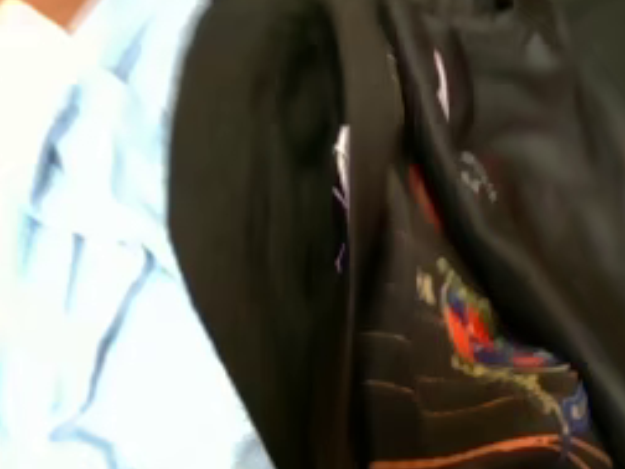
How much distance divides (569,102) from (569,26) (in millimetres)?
31

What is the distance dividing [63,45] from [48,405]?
12.1cm

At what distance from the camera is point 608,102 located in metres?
0.270

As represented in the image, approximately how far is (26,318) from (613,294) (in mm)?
186

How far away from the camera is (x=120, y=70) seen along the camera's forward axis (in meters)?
0.278

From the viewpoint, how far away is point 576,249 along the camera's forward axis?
25.6 centimetres

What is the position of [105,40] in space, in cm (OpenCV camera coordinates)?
(-7.0, -6.6, 28.0)

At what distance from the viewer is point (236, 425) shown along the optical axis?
0.835 feet

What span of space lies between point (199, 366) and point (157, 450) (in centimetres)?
2.9

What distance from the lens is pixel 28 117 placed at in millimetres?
267

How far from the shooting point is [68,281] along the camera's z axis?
261mm

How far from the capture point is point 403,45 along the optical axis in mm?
255

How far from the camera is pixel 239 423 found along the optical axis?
0.255 m

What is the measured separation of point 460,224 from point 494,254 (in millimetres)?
14

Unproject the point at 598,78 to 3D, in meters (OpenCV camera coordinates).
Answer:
(0.099, -0.054, 0.274)

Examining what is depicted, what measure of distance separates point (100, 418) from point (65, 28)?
13.6 centimetres

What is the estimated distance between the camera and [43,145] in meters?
0.266

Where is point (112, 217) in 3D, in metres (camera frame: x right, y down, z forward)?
(-0.064, -0.006, 0.265)
